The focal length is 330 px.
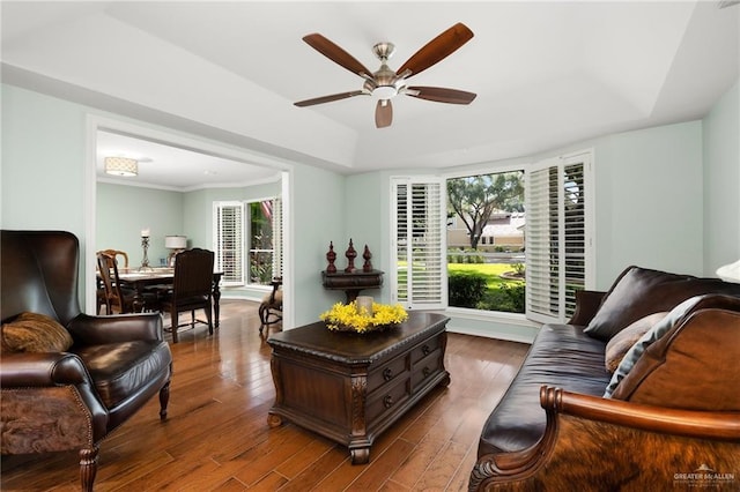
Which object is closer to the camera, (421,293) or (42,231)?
(42,231)

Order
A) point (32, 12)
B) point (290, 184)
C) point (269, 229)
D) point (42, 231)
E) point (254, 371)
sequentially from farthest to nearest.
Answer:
point (269, 229), point (290, 184), point (254, 371), point (42, 231), point (32, 12)

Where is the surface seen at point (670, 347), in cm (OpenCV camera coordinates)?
(83, 28, 91)

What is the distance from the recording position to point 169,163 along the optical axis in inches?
218

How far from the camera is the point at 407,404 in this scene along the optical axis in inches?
89.4

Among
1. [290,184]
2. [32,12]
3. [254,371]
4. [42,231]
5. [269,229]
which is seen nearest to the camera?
[32,12]

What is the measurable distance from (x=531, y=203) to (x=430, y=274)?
153 cm

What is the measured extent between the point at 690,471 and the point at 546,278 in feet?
10.0

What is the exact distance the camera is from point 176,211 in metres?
7.64

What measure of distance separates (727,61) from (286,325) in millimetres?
4353

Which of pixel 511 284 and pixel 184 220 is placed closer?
pixel 511 284

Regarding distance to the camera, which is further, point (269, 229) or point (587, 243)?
point (269, 229)

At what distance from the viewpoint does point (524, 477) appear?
3.38 ft

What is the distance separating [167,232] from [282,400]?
22.1 feet

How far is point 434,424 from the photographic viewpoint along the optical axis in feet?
7.24

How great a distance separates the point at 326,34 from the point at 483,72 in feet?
4.25

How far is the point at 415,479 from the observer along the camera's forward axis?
1.69 metres

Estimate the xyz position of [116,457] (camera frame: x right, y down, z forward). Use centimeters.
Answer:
(-143, 119, 187)

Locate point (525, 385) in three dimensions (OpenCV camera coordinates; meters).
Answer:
(0.73, 0.66, 1.56)

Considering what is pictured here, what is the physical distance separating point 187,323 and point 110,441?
2805 millimetres

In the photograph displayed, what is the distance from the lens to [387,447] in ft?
6.44

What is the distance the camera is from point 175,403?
2518mm

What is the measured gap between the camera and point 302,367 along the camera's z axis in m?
2.07
